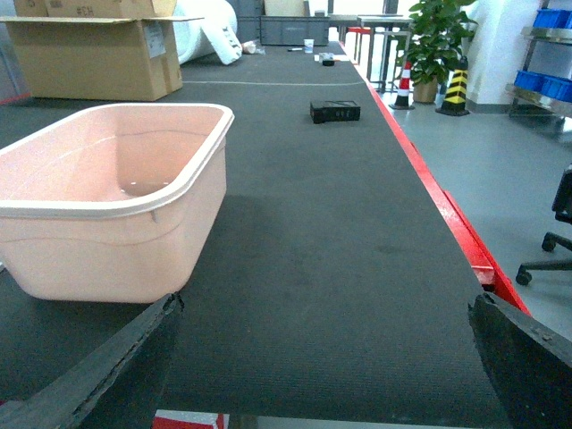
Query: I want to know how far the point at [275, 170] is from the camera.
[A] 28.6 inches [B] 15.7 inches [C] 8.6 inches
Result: [A] 28.6 inches
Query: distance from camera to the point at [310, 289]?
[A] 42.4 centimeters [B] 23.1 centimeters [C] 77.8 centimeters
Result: [A] 42.4 centimeters
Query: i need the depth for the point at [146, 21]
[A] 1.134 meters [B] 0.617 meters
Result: [A] 1.134 meters
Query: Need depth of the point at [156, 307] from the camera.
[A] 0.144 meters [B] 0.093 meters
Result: [B] 0.093 meters
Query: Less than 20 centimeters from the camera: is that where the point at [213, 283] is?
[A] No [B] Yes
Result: [A] No
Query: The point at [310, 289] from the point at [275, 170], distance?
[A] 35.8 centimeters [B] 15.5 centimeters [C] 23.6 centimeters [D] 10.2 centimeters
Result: [A] 35.8 centimeters
